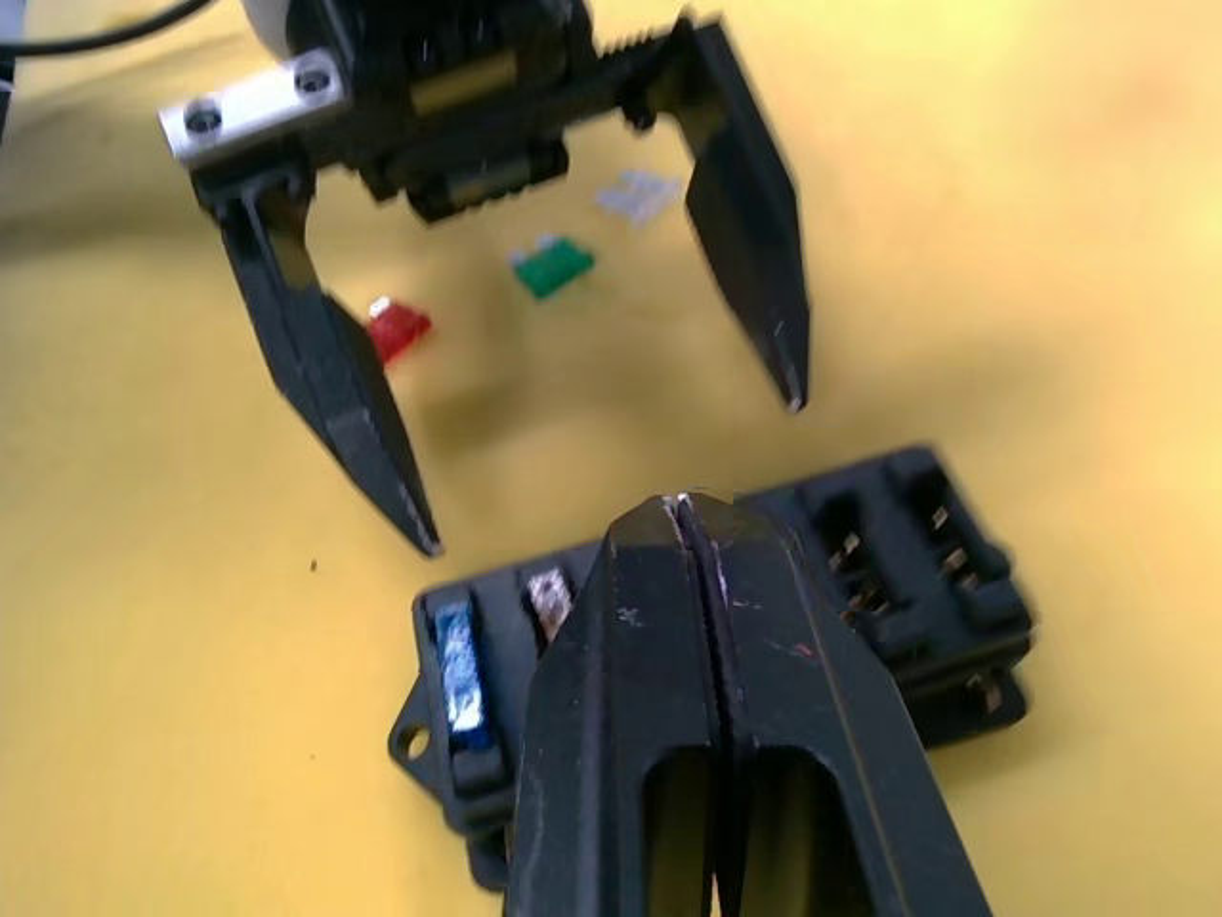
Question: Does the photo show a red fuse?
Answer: yes

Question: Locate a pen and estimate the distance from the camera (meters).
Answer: no pen visible

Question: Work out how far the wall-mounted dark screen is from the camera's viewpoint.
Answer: not found

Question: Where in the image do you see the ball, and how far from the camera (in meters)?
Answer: ball not found

